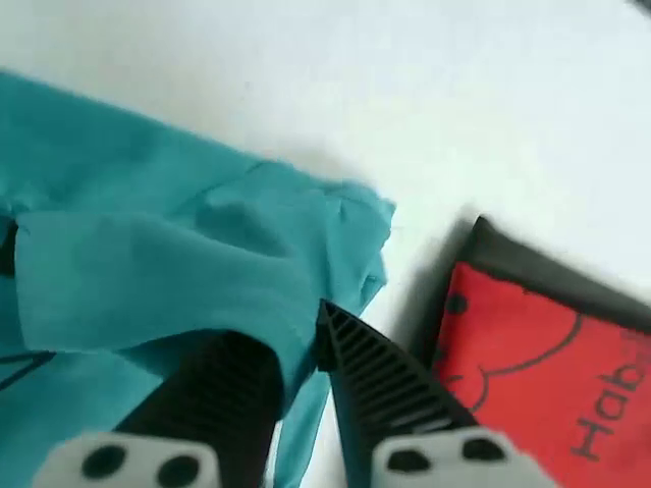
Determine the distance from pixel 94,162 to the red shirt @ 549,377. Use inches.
About 8.2 in
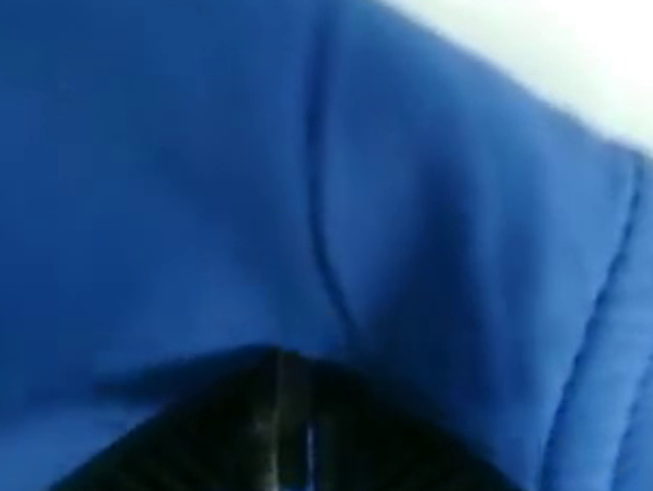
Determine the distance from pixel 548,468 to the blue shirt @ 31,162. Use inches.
About 2.7 in
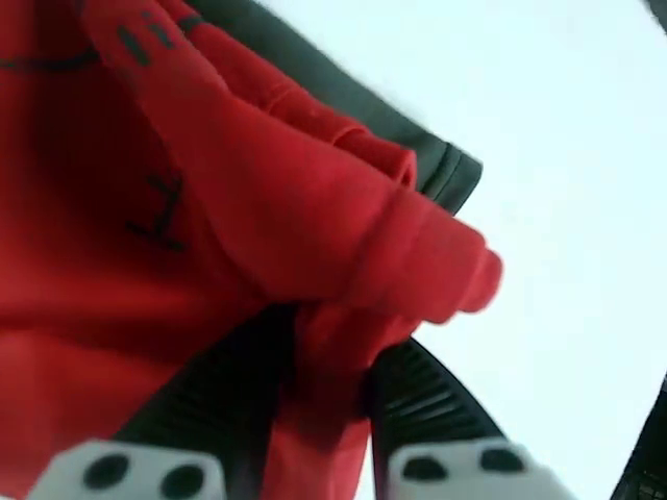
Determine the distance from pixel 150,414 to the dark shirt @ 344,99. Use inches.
About 5.1 in
